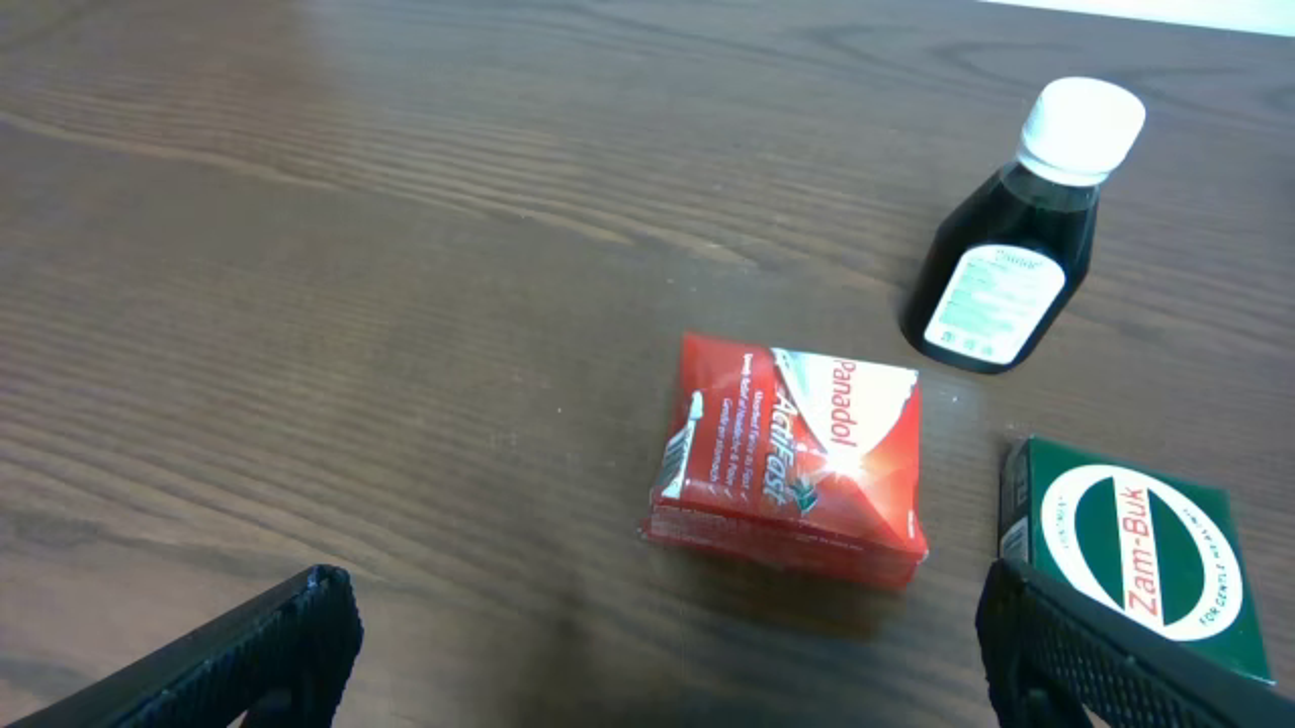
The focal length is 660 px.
Prompt: Suppose the right arm holds the squat red cardboard box at column 784, row 492 and the left arm holds the white cap at column 1085, row 120, each across its width. Which arm has its fingers closer together, left arm or right arm?
[1] right arm [2] left arm
Response: 2

Prompt: After turning this image 90 degrees to the left, is the dark bottle at column 1004, row 269 in the top or bottom half?
[1] top [2] bottom
Response: 1

Prompt: With the camera turning leftward, would whatever is at the centre of the current view leave the shot later or earlier than the dark bottle at column 1004, row 269?
[1] earlier [2] later
Response: 2

Prompt: If someone subtracted the length of the squat red cardboard box at column 784, row 492 from the length of the white cap at column 1085, row 120 and got a negative number, did they make an error?
[1] no [2] yes
Response: 1

